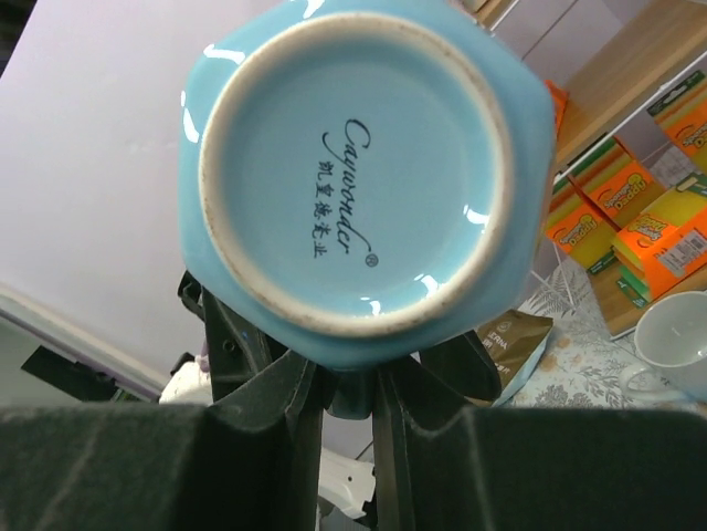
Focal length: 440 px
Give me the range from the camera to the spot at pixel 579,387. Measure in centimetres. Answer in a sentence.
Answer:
The spot at pixel 579,387 sits 58.9 centimetres from the camera.
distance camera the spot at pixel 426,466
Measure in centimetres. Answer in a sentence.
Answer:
The z-distance from the camera to the spot at pixel 426,466 is 4.7 centimetres.
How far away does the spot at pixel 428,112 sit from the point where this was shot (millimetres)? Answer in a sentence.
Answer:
Seen from the camera, the spot at pixel 428,112 lies at a depth of 63 millimetres.
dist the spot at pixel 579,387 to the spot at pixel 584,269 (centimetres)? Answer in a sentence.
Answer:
distance from the spot at pixel 579,387 to the spot at pixel 584,269 is roughly 21.8 centimetres
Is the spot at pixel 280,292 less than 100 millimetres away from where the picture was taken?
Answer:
yes
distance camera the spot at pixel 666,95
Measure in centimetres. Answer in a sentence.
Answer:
The camera sees the spot at pixel 666,95 at a depth of 57.5 centimetres.
